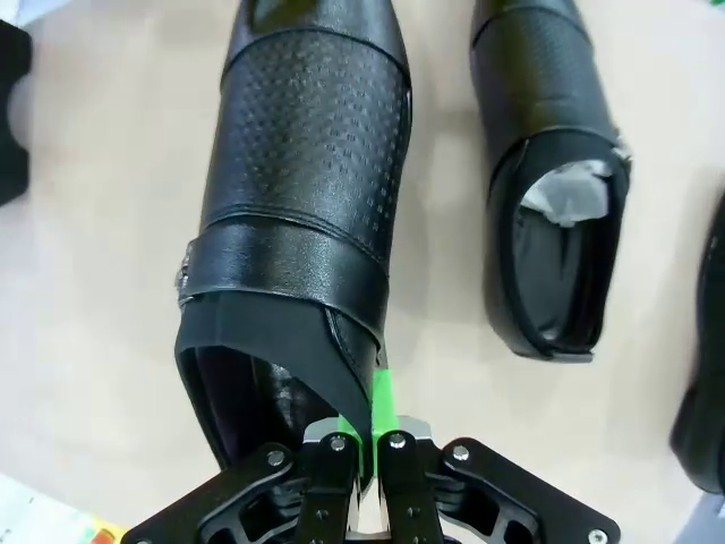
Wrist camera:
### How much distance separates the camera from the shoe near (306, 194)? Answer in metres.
0.117 m from the camera.

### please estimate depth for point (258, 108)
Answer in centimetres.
12.3 cm or so.

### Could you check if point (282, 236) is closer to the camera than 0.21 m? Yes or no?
Yes

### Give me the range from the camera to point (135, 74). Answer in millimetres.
I'd estimate 262 mm.

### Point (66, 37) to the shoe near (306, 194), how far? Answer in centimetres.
It's about 35.0 cm.

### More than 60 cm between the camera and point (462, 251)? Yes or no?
No

